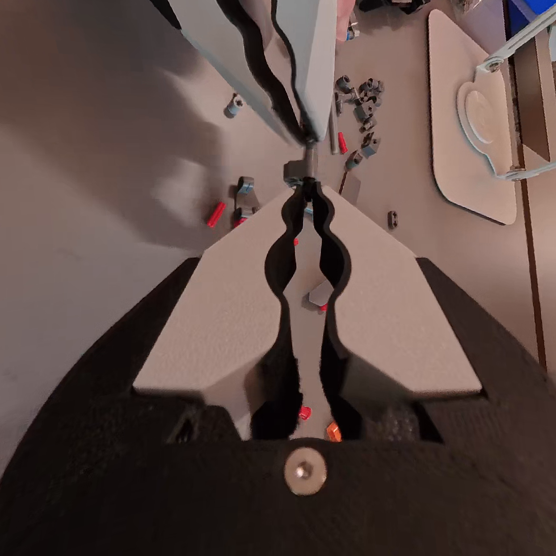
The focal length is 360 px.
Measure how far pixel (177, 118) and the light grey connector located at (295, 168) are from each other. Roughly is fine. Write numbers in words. Nine centimetres
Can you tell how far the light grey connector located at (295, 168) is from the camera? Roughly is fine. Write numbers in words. Fifteen centimetres
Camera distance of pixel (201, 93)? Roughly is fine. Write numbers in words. Twenty centimetres
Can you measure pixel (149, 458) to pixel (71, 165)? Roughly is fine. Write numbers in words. Fifteen centimetres
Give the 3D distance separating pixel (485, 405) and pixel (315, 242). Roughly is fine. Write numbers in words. Eighteen centimetres
